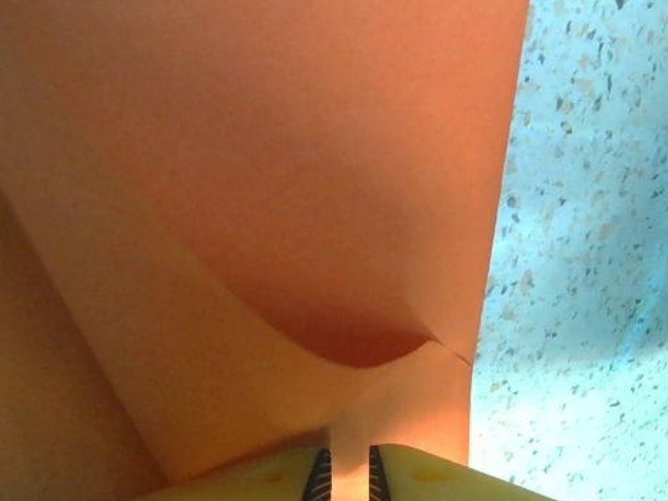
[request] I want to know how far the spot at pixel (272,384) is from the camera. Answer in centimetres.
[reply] Roughly 7.8 centimetres from the viewpoint.
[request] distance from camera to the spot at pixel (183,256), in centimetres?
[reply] The camera is 6.5 centimetres from the spot at pixel (183,256).
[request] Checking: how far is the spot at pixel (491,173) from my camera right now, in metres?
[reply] I'd say 0.088 metres.
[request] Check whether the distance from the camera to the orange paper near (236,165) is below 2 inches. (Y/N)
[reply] N
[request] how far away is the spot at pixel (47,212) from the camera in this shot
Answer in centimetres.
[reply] 5.5 centimetres from the camera.
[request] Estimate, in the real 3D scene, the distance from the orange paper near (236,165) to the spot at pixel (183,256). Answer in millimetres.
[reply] They're about 12 millimetres apart.
